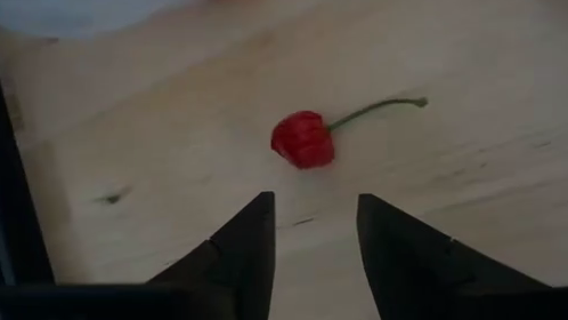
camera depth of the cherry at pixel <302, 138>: 14.0 cm
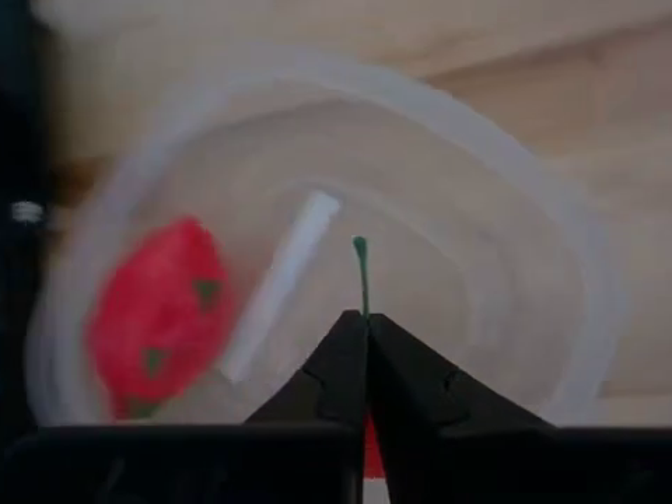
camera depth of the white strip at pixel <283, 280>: 19.4 cm
